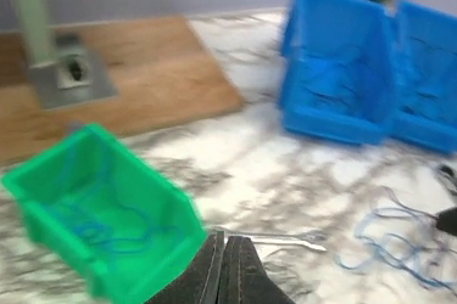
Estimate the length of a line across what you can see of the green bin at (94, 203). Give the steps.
Physical size ≈ 12.4 cm
Edges: (62, 257), (147, 165)
Size in pixels = √((147 − 62)² + (257 − 165)²) = 125 px
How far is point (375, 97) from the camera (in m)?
0.698
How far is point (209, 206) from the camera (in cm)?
58.4
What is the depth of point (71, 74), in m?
0.594
